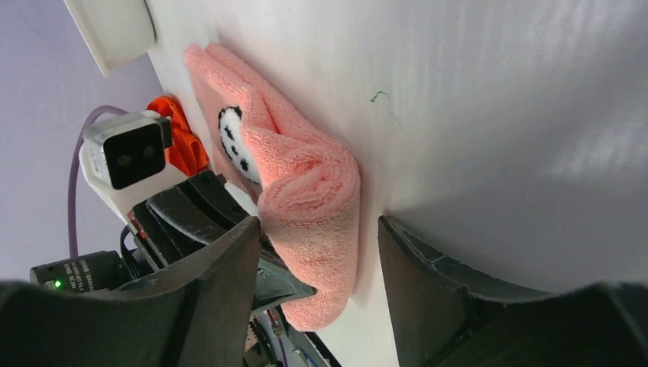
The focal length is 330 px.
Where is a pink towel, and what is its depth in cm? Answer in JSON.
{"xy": [309, 173], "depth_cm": 15.4}
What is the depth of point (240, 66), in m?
0.196
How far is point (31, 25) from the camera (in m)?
0.538
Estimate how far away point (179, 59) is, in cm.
38.1
